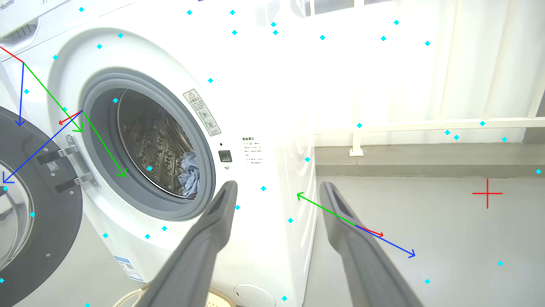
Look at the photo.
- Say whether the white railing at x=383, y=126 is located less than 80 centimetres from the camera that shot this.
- no
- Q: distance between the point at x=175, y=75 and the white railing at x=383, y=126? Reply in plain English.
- The Euclidean distance from the point at x=175, y=75 to the white railing at x=383, y=126 measures 111.5 centimetres.
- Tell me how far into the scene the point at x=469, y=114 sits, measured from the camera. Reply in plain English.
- In this image, the depth of the point at x=469, y=114 is roughly 102.7 centimetres.
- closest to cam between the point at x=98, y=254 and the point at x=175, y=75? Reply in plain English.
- Between the point at x=98, y=254 and the point at x=175, y=75, the one closer to the camera is the point at x=175, y=75.
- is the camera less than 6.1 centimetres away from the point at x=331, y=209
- no
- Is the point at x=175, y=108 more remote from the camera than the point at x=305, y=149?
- no
